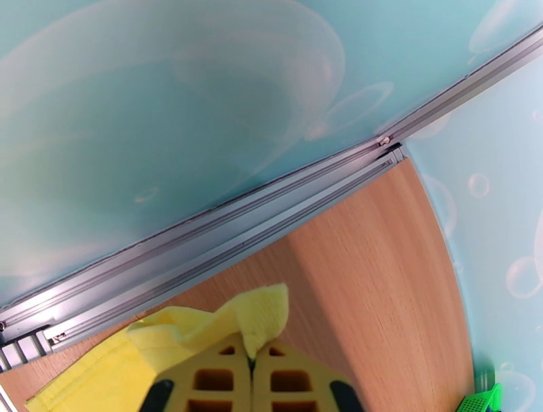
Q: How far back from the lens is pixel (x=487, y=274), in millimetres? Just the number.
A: 441
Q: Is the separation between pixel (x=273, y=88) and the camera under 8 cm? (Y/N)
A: N
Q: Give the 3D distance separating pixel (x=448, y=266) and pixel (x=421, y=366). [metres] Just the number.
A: 0.188
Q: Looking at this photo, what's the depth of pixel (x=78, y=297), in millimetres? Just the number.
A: 230
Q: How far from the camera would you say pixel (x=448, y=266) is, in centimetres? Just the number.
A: 41.5
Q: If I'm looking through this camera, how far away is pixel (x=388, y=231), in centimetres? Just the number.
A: 37.7
